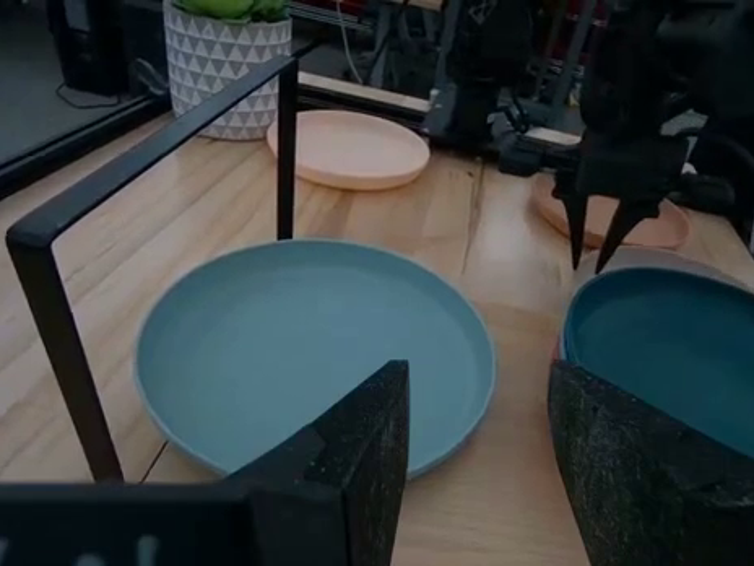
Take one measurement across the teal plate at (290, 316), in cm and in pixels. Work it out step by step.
Physical size ≈ 17.9 cm
Edge pixels: (137, 353), (494, 360)
Size in pixels = √((494 - 137)² + (360 - 353)²) = 357 px
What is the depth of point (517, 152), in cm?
44.1
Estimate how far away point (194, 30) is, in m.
0.524
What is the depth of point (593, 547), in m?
0.085
